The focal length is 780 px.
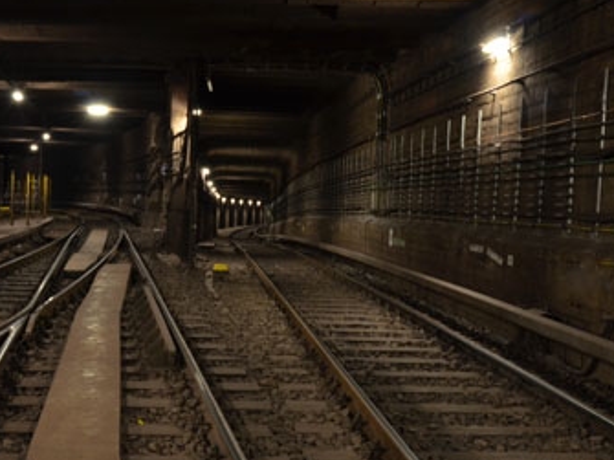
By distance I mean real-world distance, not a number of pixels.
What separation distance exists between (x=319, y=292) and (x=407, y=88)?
5.58 m

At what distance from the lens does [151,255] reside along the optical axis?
64.7 feet

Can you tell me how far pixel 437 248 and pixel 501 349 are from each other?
4778mm

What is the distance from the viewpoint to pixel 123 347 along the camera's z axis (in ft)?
28.5

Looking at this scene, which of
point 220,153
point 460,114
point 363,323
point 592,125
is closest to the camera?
point 592,125

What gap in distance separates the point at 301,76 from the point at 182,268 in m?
8.01

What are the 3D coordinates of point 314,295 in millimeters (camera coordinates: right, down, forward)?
(116, 1149, 13528)

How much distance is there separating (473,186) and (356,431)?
7.69m

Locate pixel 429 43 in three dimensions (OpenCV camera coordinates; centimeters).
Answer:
(245, -377, 1616)

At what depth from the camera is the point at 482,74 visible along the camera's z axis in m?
12.8

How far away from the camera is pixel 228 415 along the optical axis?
614 cm

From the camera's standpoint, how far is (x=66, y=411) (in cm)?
569

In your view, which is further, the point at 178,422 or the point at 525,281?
the point at 525,281

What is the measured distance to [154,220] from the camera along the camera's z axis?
24.7m

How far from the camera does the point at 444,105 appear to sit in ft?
48.0

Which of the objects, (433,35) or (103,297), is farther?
(433,35)

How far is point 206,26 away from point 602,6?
9205 millimetres

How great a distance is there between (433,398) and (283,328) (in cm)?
344

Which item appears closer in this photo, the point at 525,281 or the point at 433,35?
the point at 525,281

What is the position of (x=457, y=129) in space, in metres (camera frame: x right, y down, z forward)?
(2.58, -1.73, 13.83)

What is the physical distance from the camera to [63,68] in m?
22.8

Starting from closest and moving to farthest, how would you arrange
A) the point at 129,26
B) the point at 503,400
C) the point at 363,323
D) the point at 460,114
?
the point at 503,400
the point at 363,323
the point at 460,114
the point at 129,26

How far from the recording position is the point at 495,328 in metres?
10.8
